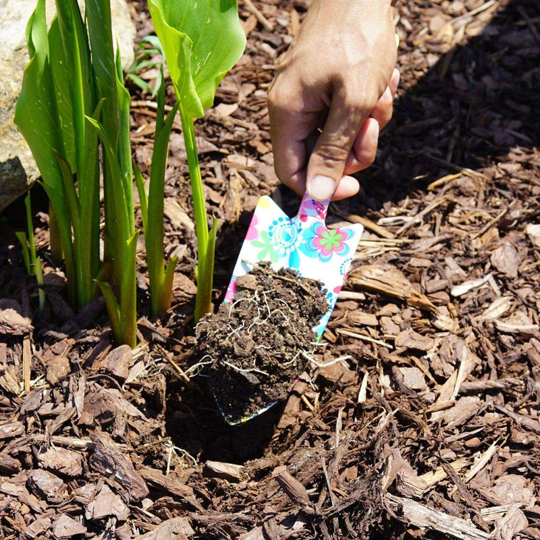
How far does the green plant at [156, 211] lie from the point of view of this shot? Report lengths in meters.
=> The green plant at [156, 211] sits about 0.572 m away.
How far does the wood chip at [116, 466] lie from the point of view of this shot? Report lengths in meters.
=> The wood chip at [116, 466] sits about 0.548 m away.
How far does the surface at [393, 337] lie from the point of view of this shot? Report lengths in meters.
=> The surface at [393, 337] sits about 0.642 m away.
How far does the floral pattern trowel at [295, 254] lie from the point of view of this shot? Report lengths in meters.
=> The floral pattern trowel at [295, 254] sits about 0.620 m away.
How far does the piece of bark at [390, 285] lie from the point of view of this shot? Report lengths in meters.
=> The piece of bark at [390, 285] sits about 0.664 m away.
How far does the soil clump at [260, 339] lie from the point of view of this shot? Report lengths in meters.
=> The soil clump at [260, 339] sits about 0.564 m away.
